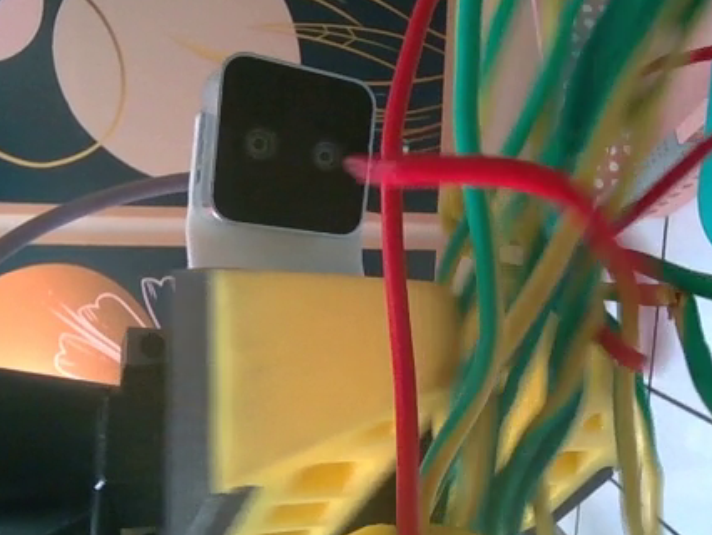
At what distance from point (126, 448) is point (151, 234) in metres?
0.620

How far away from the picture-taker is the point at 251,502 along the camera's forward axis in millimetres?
95

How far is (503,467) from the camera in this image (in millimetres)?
99

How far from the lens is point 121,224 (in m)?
0.729

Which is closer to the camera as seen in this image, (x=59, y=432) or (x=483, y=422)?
(x=483, y=422)

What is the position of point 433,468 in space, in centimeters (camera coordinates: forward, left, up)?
(8.5, -1.0, -2.7)

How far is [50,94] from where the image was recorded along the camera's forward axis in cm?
71.3

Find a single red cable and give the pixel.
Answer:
(400, 363)

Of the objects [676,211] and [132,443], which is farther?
[676,211]

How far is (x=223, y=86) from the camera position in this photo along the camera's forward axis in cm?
16.7

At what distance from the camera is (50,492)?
7.68 inches

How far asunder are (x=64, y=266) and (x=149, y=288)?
89 millimetres

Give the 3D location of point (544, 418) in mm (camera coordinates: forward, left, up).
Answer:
(101, -30, -24)

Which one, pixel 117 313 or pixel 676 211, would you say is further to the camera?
pixel 117 313

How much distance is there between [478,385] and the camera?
3.51 inches

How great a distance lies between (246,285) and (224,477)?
0.026 m

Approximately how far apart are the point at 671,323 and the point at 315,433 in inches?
18.87

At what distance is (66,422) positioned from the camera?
0.204 m
